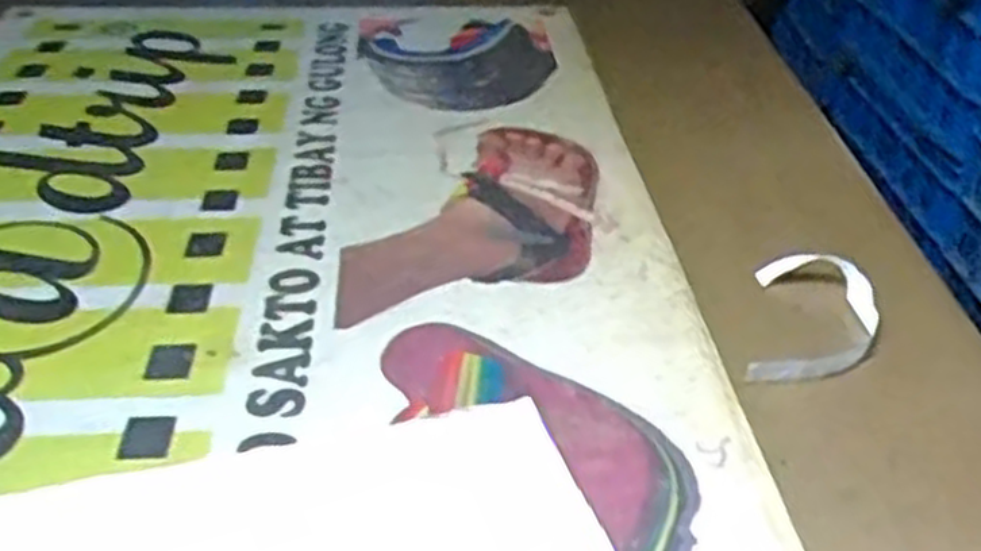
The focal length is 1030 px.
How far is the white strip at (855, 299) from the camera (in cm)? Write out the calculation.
Opposite edges: (745, 379), (864, 273)
Physical size ≈ 9.9 cm
Apparent size = √((864 − 745)² + (379 − 273)²) = 159 px
Depth = focal length × physical size ÷ apparent size = 1030 × 9.9 ÷ 159 = 64.1 cm
